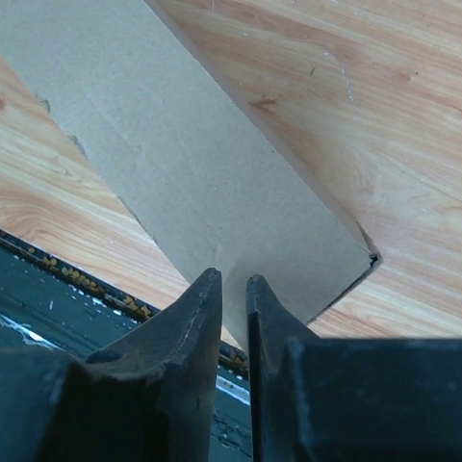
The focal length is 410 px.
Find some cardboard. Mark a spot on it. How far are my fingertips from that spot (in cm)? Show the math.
Where the fingertips would meet: at (232, 278), depth ~ 14.9 cm
Cardboard: at (231, 206), depth ~ 16.0 cm
Ahead = object depth - fingertip depth = 16.0 - 14.9 = 1.1 cm
Right of the fingertips ~ -0.1 cm
Down from the fingertips ~ -2.7 cm
Total distance = sqrt(ahead**2 + right**2 + down**2) = sqrt(1.1**2 + (-0.1)**2 + (-2.7)**2) = 2.9 cm
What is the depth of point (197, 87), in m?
0.16
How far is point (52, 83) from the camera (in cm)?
17.1
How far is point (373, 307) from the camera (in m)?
0.34
